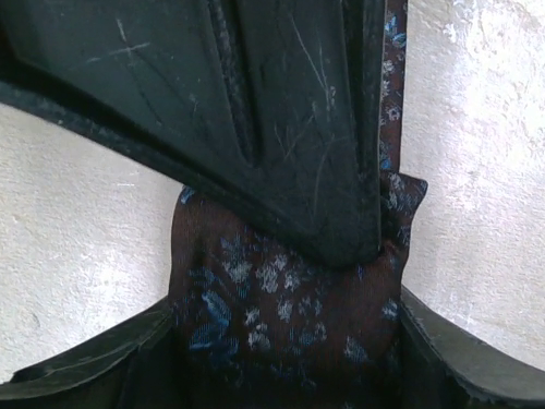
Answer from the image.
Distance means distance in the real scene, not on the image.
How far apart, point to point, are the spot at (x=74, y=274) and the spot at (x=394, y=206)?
About 4.3 inches, straight-line.
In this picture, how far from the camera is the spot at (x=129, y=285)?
Roughly 6.3 inches.
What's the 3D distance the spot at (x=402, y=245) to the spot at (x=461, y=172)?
The distance is about 2.2 inches.
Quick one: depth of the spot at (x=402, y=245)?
Its depth is about 4.2 inches.
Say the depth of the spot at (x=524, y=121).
I'd estimate 5.7 inches.
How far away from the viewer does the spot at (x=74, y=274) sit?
It's 6.3 inches away.
